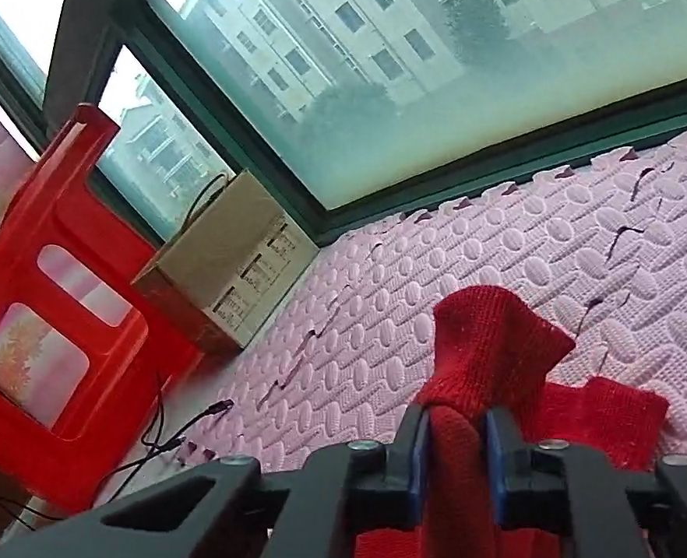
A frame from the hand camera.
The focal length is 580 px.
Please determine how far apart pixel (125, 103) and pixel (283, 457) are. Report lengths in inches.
About 28.9 in.
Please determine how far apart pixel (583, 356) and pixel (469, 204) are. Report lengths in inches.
About 10.0 in.
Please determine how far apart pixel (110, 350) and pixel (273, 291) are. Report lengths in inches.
About 20.2 in.
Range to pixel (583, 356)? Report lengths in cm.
About 24.8 cm from the camera.
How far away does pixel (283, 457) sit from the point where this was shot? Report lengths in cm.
Around 38.2 cm.
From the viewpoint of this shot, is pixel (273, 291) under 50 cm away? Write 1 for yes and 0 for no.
0
